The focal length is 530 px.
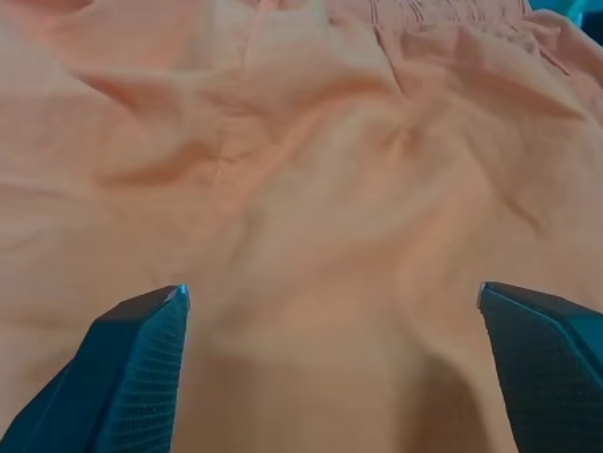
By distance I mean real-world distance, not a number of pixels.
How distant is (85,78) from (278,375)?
0.101 metres

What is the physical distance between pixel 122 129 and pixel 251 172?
0.036 meters

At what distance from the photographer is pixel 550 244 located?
5.27 inches

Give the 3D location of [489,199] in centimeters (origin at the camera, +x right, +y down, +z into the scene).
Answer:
(5.1, -0.7, 14.6)

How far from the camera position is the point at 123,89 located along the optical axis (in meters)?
0.148

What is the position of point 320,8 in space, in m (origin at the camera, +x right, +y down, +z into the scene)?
(0.007, -0.075, 0.188)

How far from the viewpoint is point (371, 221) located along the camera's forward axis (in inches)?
5.19

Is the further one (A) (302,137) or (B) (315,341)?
(A) (302,137)

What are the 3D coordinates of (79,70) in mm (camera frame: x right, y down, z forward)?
(-62, -44, 149)

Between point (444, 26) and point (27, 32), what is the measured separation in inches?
5.40

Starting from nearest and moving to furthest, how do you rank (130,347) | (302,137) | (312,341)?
(130,347) < (312,341) < (302,137)

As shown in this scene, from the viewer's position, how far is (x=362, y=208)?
13.6 cm

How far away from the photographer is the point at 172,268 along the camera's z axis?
0.121m

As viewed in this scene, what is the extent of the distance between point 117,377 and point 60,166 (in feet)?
0.265

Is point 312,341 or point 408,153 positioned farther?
point 408,153

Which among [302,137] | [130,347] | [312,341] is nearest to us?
[130,347]

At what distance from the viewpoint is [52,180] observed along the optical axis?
5.03 inches

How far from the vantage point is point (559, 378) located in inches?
2.94

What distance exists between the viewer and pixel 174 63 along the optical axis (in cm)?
15.9

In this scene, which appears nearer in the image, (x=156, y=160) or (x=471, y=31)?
(x=156, y=160)

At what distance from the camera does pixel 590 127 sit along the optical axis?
15.9cm

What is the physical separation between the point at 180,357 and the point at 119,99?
84 mm

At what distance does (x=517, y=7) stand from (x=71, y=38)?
16.8cm
